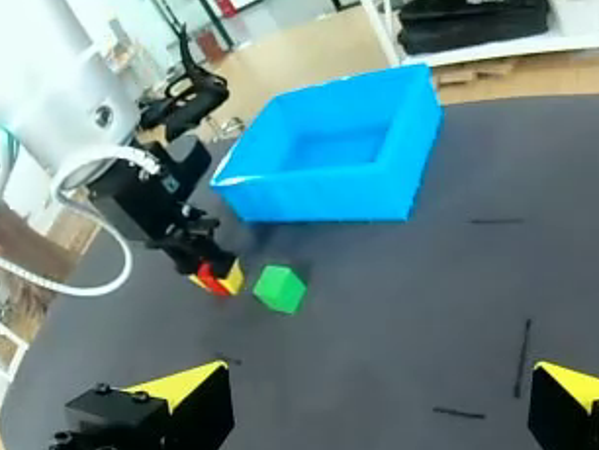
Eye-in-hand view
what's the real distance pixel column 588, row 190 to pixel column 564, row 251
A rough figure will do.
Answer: I'd say 7 cm.
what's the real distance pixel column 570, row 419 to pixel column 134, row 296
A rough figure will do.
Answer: Estimated: 57 cm.
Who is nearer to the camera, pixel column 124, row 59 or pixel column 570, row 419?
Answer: Pretty sure it's pixel column 570, row 419.
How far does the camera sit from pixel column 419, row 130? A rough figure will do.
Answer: Close to 39 cm.
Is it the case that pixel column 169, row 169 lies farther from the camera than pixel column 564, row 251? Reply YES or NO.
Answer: YES.
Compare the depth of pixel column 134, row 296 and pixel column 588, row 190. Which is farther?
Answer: Farther: pixel column 134, row 296
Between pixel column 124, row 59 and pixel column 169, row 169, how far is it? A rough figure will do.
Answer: Roughly 468 cm in a straight line.
